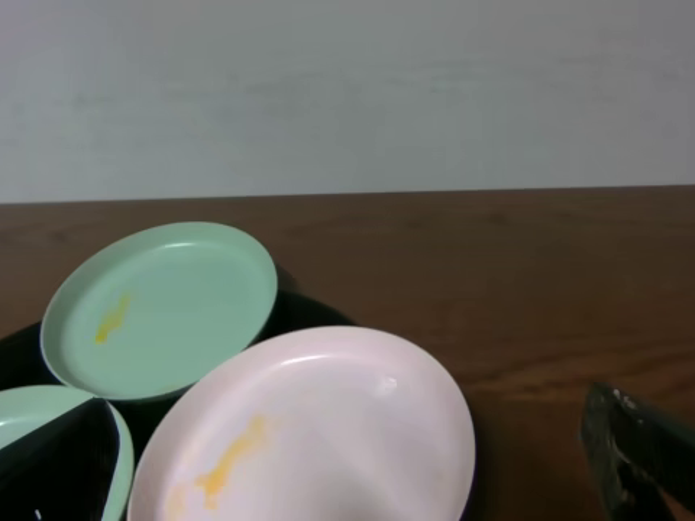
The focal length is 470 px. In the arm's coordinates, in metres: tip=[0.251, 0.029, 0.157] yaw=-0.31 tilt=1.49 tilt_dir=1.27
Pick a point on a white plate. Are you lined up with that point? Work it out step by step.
White plate: at (309, 426)
Going straight down, the gripper lands: below the picture
Error right in the picture ≈ -0.028 m
Error up in the picture ≈ 0.130 m
Picture right, in the arm's axes = (cos(yaw), sin(yaw)) = (cos(-0.31), sin(-0.31)) = (0.952, -0.305)
Picture up, in the arm's axes = (-sin(yaw), cos(yaw)) = (0.305, 0.952)
Move = error right × picture right + error up × picture up = -0.028 × (0.952, -0.305) + 0.130 × (0.305, 0.952) = (0.013, 0.132) m
New position = tip + move = (0.251, 0.029) + (0.013, 0.132) = (0.264, 0.161) m
Distance to move = √(0.013² + 0.132²) = 0.133 m
Lined up (within 0.02 m)? 0.133 ≥ 0.02, so no
